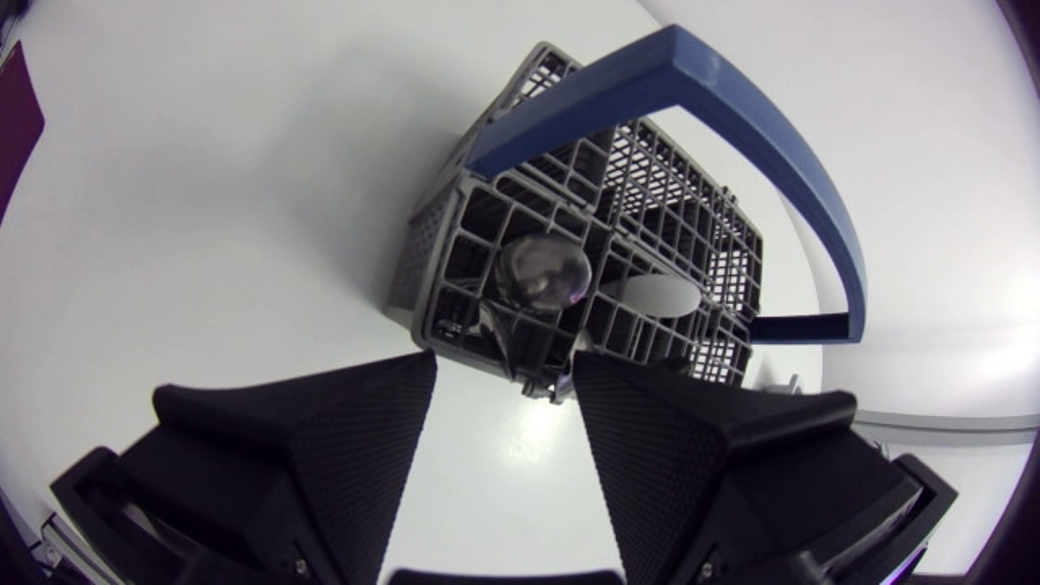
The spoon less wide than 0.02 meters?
no
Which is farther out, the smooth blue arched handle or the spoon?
the spoon
